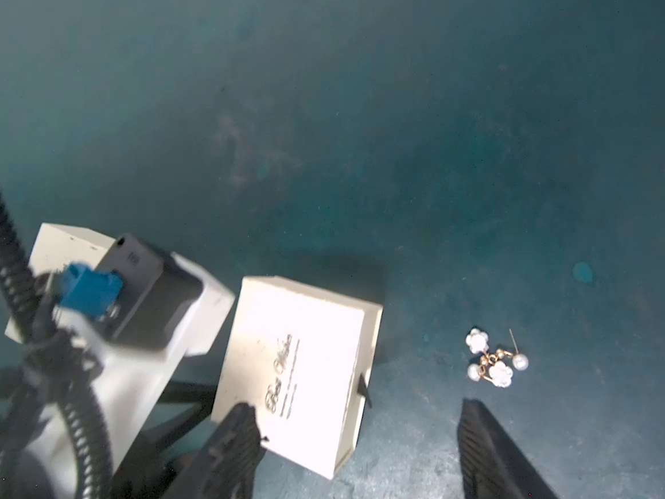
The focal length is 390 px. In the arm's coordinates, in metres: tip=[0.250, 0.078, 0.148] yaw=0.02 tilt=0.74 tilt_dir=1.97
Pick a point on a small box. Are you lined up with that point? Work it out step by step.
Small box: at (302, 341)
Where the gripper would land if lowered vertically: (421, 356)
Error right in the picture ≈ -0.053 m
Error up in the picture ≈ 0.010 m
Picture right, in the arm's axes = (cos(yaw), sin(yaw)) = (cos(0.02), sin(0.02)) = (1.000, 0.020)
Picture up, in the arm's axes = (-sin(yaw), cos(yaw)) = (-0.020, 1.000)
Move = error right · picture right + error up · picture up = -0.053 · (1.000, 0.020) + 0.010 · (-0.020, 1.000) = (-0.053, 0.009) m
Target = tip + move = (0.250, 0.078) + (-0.053, 0.009) = (0.197, 0.087) m
Length of the move = √((-0.053)² + 0.009²) = 0.054 m
Lined up (within 0.02 m)? 0.054 ≥ 0.02, so no
